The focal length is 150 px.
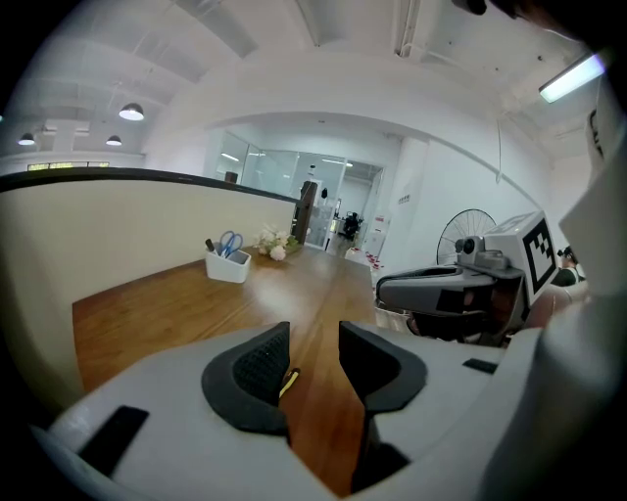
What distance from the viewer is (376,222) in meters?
2.60

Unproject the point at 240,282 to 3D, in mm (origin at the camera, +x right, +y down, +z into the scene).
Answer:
(-213, 94, 401)

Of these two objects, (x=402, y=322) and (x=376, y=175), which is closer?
(x=402, y=322)

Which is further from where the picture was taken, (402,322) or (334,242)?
(334,242)

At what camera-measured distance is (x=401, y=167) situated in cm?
253.1

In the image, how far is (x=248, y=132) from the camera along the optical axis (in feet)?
9.88

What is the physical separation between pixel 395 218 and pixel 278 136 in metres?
3.52

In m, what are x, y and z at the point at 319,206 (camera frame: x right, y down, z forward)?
(0.152, -1.073, 3.587)

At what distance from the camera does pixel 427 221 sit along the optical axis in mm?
1365

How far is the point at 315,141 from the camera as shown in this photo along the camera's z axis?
3.13 metres

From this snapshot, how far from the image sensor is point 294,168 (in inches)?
136.19

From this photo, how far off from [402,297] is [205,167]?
377.5 cm

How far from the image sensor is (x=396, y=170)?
287.5cm

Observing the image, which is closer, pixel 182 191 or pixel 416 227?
pixel 182 191

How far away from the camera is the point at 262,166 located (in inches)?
143.65

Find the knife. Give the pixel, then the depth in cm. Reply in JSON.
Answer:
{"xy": [287, 381], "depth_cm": 17.8}

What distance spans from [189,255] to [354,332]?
1.802 ft

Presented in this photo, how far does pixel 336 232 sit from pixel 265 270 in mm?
3930
